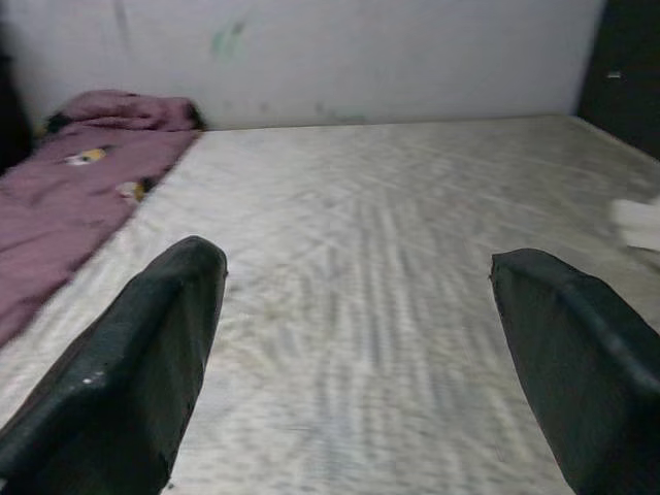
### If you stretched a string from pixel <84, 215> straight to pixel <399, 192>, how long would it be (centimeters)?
70.1 centimeters

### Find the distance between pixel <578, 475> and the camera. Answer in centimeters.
7.3 centimeters

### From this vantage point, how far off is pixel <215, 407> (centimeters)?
51.8 centimeters

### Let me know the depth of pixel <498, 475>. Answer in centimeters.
43.3 centimeters

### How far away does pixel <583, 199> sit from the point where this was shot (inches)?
36.5 inches

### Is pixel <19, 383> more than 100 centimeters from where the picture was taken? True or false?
false

